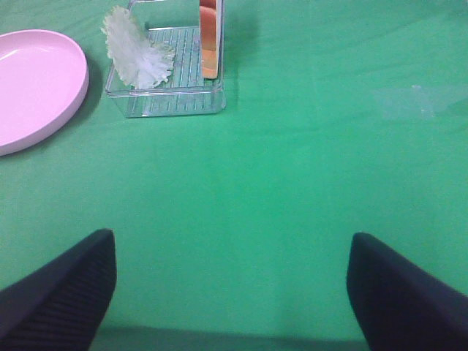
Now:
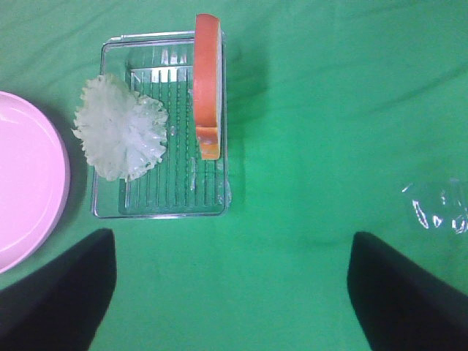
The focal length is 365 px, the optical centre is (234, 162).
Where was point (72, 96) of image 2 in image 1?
[99, 44]
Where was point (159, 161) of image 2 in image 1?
[165, 80]
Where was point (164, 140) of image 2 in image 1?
[170, 68]
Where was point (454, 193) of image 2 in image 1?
[417, 94]
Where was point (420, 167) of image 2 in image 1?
[385, 79]
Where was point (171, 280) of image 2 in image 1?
[167, 161]
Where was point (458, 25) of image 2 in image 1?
[402, 1]
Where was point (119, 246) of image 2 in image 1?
[122, 138]
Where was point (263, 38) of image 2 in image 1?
[254, 11]
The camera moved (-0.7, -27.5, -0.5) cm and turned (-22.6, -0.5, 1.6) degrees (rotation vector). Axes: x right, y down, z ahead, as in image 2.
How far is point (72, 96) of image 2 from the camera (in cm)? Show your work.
In image 1: (99, 44)
Lens distortion: small
Corrected for the turn = (99, 44) rotated by (22.6, 0.5, -1.6) degrees = (63, -144)
Disparity in y = -144 - 96 = -240 px
Pixels from centre = -144 - 162 = -306 px
Depth = (focal length · move down - pixels from centre · move ahead) / disparity = (365 · (-27.5) - (-306) · (-0.5)) / (-240) = (-10037.5 - 153) / (-240) = -10190.5 / (-240) = 42.5 cm
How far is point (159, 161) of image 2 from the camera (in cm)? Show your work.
In image 1: (165, 80)
Lens distortion: small
Corrected for the turn = (165, 80) rotated by (22.6, 0.5, -1.6) degrees = (150, -93)
Disparity in y = -93 - 161 = -254 px
Pixels from centre = -93 - 162 = -255 px
Depth = (focal length · move down - pixels from centre · move ahead) / disparity = (365 · (-27.5) - (-255) · (-0.5)) / (-254) = (-10037.5 - 127.5) / (-254) = -10165 / (-254) = 40.0 cm
